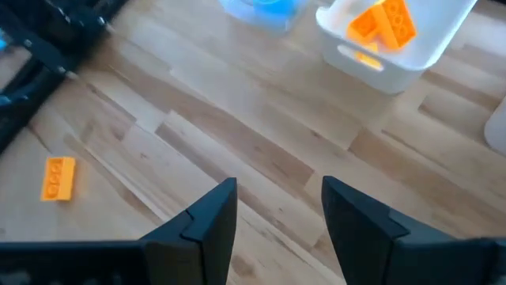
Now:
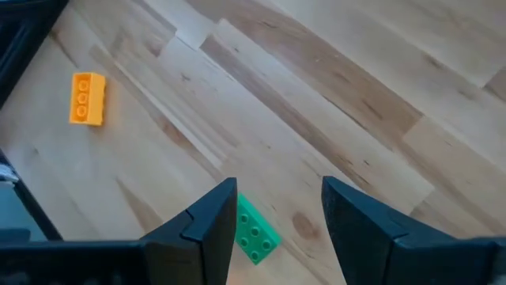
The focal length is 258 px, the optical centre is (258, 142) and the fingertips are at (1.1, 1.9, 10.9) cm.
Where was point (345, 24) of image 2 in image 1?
[258, 112]
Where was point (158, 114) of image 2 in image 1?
[121, 186]
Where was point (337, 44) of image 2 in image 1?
[254, 126]
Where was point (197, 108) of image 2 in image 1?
[153, 179]
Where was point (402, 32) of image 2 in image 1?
[294, 115]
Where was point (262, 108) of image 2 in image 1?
[204, 175]
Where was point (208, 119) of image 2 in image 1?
[162, 187]
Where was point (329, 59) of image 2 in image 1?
[249, 137]
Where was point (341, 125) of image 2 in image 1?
[262, 184]
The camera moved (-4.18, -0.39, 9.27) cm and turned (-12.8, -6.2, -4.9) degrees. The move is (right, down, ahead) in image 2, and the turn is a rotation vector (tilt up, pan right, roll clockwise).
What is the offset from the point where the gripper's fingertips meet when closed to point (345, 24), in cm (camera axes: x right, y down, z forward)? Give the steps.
Same point in image 1: (258, 112)
Lens distortion: small
Corrected for the turn = (258, 112) rotated by (12.8, 6.2, 4.9) degrees = (292, 52)
Shift in x = 292 - 345 = -53 px
Pixels from centre = 292 - 258 = 34 px
Depth = (focal length · move right - pixels from centre · move ahead) / shift = (258 · (-4.18) - 34 · 9.27) / (-53) = (-1078.44 - 315.18) / (-53) = -1393.62 / (-53) = 26.3 cm
Right of the camera ≈ 9.1 cm
Down from the camera ≈ -12.2 cm
From the fingertips = (right, down, depth) - fingertips = (9.1, -12.2, 26.3) - (1.1, 1.9, 10.9) = (8.0, -14.1, 15.4) cm
Between the fingers? no
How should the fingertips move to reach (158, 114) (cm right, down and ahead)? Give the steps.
Same point in image 1: (121, 186)
Lens distortion: small
Corrected for the turn = (121, 186) rotated by (12.8, 6.2, 4.9) degrees = (155, 117)
Shift in x = 155 - 158 = -3 px, too small to triangulate
Estimated depth ≈ 31.4 cm
Right of the camera = (x - centre x) · depth / focal length = (158 - 258) · 31.4 / 258 = -12.2 cm
Down from the camera = (y - centre y) · depth / focal length = (114 - 142) · 31.4 / 258 = -3.4 cm
From the fingertips = (right, down, depth) - fingertips = (-12.2, -3.4, 31.4) - (1.1, 1.9, 10.9) = (-13.3, -5.3, 20.5) cm
Between the fingers? no
